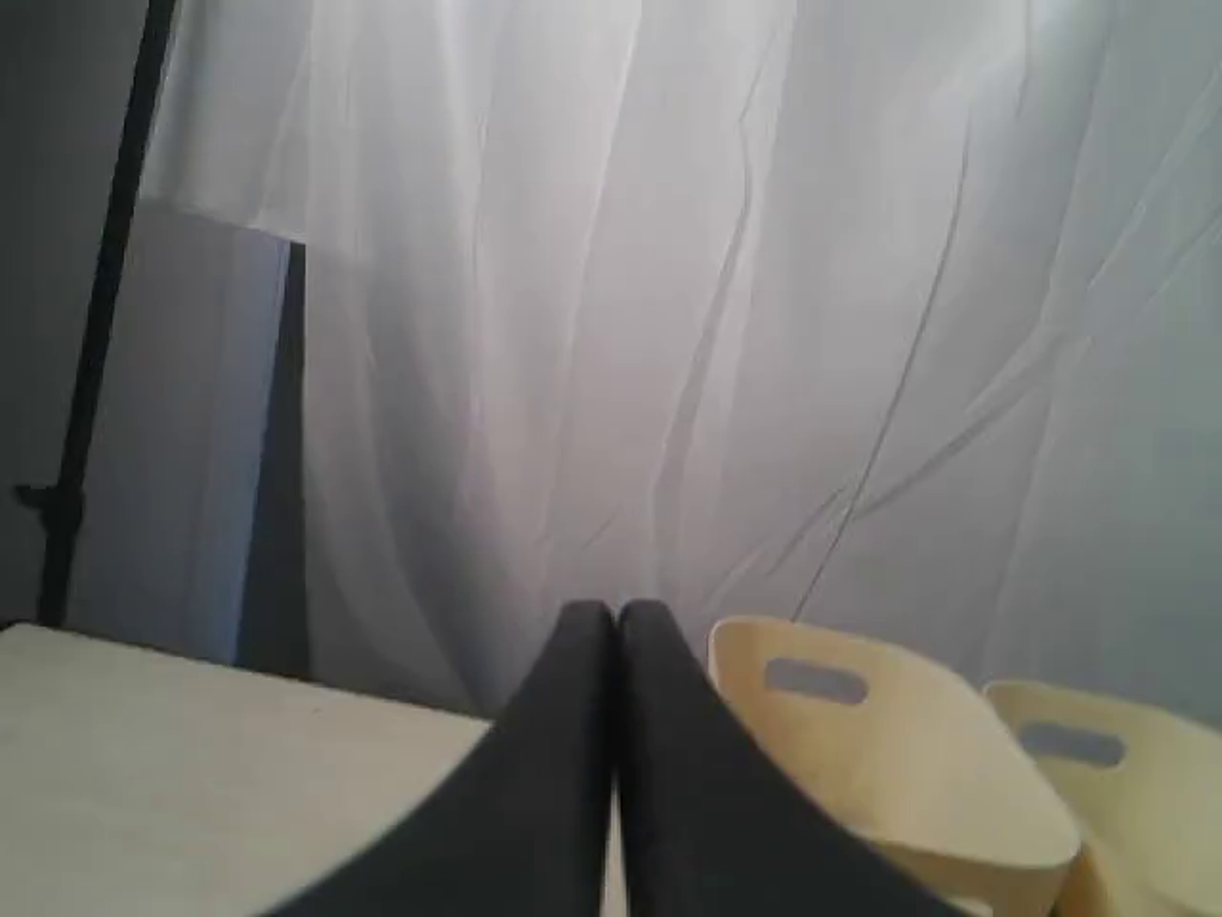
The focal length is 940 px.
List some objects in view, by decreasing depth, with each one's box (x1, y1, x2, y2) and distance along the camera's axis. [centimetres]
- black metal pole: [15, 0, 176, 629]; 81.4 cm
- white curtain: [149, 0, 1222, 722]; 78.9 cm
- beige plastic bin: [985, 682, 1222, 917]; 66.4 cm
- beige plastic bin: [710, 619, 1081, 917]; 65.1 cm

